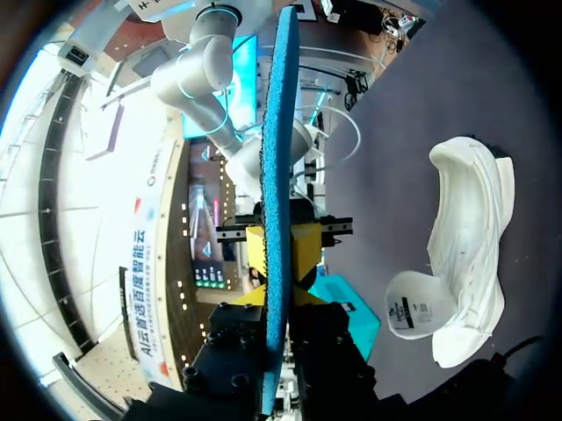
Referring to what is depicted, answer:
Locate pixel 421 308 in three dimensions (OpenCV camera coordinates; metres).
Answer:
(0.141, 0.092, 0.125)

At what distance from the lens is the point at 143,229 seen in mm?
5187

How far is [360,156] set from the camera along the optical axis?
53.4 cm

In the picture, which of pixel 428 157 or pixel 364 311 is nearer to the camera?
pixel 428 157

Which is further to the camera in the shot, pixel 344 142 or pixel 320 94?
pixel 320 94

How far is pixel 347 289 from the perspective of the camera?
589 mm

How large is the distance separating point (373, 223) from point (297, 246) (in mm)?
457

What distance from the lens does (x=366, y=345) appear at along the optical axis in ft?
1.232

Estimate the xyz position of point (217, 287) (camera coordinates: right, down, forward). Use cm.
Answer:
(-252.1, 294.7, 686.5)

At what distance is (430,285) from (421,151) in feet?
0.827

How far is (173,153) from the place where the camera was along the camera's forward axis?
17.059 ft

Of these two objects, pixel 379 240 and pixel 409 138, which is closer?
pixel 409 138

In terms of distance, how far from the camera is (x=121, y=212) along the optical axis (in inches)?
168.82

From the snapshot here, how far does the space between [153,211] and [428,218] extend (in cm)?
672.1

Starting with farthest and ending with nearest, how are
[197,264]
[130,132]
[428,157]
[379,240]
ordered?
[197,264] → [130,132] → [379,240] → [428,157]

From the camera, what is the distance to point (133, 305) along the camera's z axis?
13.460ft

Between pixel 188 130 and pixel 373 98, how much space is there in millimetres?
1473

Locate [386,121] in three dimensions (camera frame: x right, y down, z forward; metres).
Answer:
(0.263, -0.229, 0.357)

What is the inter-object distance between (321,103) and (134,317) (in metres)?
7.975

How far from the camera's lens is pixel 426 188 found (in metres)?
0.256

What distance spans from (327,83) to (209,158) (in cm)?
490.8

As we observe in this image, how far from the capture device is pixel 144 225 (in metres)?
5.199

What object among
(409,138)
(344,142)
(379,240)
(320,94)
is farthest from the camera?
(320,94)
